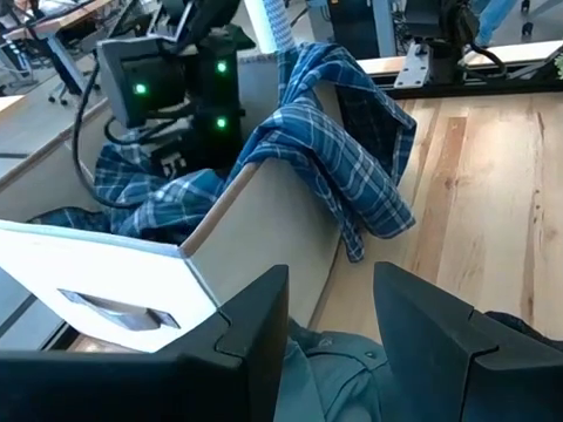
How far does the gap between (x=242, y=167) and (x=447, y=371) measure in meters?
0.243

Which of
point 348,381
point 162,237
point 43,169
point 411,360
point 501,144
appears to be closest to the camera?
point 411,360

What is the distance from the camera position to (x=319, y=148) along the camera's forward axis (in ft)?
0.972

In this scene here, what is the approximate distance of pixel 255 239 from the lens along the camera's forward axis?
0.296 meters

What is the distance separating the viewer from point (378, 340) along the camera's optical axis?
14.37 inches

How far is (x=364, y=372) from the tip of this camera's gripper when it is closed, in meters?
0.191

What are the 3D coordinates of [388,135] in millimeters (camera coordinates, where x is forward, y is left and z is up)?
(409, -116, 82)

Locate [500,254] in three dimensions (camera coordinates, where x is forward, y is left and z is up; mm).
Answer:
(392, -231, -47)

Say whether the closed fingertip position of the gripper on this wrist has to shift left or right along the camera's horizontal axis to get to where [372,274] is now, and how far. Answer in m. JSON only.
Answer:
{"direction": "right", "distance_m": 0.089}

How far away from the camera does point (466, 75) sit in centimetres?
63.2

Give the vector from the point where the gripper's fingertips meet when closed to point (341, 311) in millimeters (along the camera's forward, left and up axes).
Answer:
(291, -51, -86)

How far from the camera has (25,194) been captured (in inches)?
15.57

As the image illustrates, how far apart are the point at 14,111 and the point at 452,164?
1.663m

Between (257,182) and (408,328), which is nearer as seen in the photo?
(408,328)

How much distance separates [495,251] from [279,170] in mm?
256

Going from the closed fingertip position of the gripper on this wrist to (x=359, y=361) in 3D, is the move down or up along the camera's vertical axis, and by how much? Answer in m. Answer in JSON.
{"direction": "down", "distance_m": 0.093}

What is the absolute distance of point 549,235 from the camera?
390mm

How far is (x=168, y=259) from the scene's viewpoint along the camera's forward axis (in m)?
0.237

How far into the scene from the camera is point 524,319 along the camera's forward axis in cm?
33.6

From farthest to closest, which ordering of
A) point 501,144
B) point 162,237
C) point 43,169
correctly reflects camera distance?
point 501,144 > point 43,169 > point 162,237

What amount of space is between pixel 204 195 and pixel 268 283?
236mm

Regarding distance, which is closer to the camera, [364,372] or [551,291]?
[364,372]

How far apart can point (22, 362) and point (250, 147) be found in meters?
0.270

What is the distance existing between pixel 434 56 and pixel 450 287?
41.2 cm

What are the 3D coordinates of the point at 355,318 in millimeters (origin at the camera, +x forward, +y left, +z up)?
(389, -77, -111)

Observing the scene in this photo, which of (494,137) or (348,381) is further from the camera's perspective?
(494,137)

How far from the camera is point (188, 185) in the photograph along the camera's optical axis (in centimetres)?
31.8
